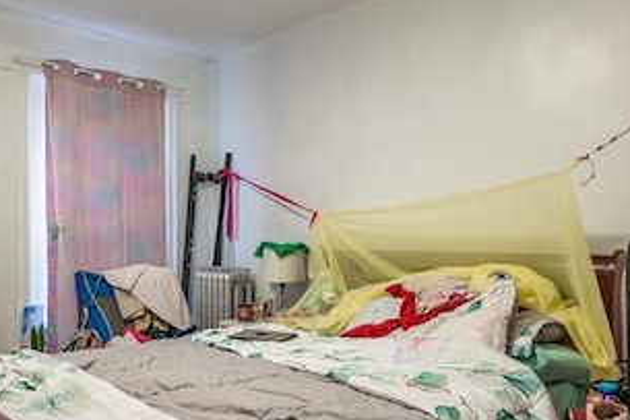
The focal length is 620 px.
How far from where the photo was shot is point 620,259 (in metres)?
2.65

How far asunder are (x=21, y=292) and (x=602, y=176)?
10.9 feet

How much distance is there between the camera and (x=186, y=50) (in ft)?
15.6

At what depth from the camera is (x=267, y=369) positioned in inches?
92.4

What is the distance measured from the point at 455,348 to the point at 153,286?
2258 millimetres

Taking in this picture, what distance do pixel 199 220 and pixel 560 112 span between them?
2756mm

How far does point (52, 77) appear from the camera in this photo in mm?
3947

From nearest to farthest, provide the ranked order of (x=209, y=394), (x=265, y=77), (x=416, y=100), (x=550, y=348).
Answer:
(x=209, y=394) < (x=550, y=348) < (x=416, y=100) < (x=265, y=77)

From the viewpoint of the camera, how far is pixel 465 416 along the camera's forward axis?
1.84 meters

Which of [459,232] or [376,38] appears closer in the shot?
[459,232]

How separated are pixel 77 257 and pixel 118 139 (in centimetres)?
88

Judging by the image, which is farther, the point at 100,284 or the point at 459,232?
the point at 100,284

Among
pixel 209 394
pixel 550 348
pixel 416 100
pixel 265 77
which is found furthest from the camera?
pixel 265 77

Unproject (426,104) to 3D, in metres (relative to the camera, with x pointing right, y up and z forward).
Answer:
(0.59, 0.56, 3.56)

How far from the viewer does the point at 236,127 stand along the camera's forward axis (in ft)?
15.7

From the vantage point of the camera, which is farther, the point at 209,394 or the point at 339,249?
the point at 339,249

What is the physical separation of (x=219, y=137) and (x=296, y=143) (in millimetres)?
912

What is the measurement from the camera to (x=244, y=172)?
4681 millimetres

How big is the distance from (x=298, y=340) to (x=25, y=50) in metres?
2.61

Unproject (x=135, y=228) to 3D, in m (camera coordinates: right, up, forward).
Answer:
(-1.29, -0.14, 4.32)

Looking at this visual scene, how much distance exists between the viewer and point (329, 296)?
3350 mm

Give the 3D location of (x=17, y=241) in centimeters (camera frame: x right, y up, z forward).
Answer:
(-191, -20, 380)

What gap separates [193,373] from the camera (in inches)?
88.3
